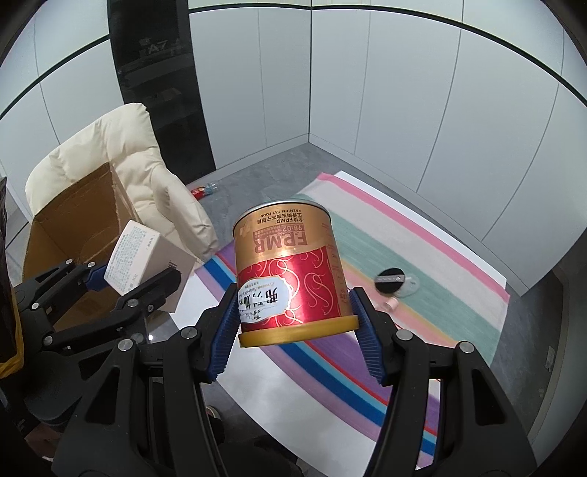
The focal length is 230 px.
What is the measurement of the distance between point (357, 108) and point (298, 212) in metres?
1.311

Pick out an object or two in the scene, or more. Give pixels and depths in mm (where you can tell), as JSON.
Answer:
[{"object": "striped cloth", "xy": [422, 264], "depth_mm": 402}, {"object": "cardboard box", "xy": [70, 220]}, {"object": "small bottle", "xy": [206, 190], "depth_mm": 1217}]

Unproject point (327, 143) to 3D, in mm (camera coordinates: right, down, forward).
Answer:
(235, -618, 1505)

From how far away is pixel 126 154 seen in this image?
51.8cm

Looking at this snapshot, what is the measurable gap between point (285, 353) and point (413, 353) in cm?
28.8

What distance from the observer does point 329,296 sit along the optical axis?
0.086 meters

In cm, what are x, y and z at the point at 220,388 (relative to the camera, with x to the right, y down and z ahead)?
(-25.2, 53.9, 60.5)

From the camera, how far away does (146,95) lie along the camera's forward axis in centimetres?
73.6

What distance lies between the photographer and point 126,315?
3.54 inches

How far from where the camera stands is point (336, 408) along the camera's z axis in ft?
0.806

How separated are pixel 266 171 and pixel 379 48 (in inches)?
39.48

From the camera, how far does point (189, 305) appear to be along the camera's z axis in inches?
13.93

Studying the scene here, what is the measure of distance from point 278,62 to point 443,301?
137.2cm

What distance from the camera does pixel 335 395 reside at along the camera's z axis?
260mm

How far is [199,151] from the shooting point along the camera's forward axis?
113.1 cm

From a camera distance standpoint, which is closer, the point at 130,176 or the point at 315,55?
the point at 130,176

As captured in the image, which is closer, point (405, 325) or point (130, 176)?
point (405, 325)

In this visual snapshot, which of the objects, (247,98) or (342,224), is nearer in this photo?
(342,224)
